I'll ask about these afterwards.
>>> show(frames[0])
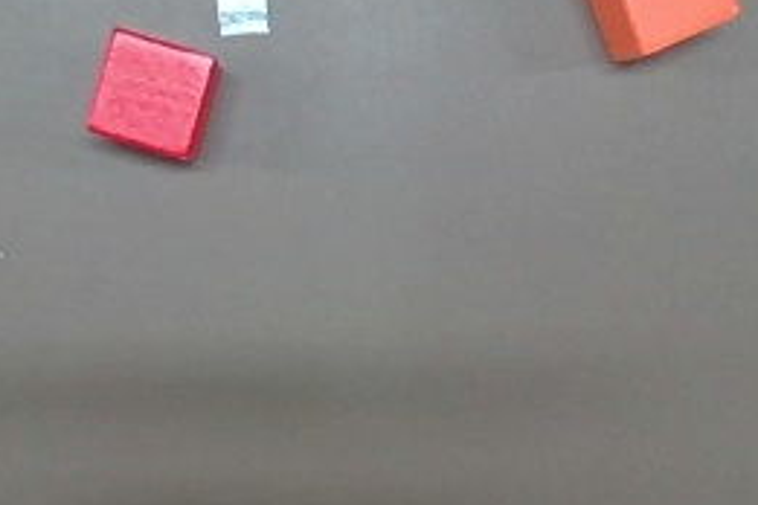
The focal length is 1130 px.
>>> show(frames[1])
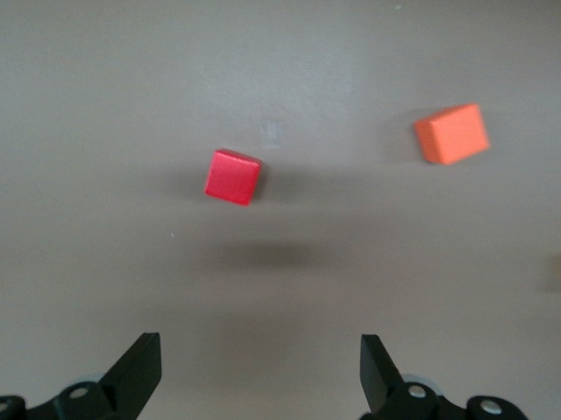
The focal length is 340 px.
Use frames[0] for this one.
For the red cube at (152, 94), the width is 5.3 centimetres.
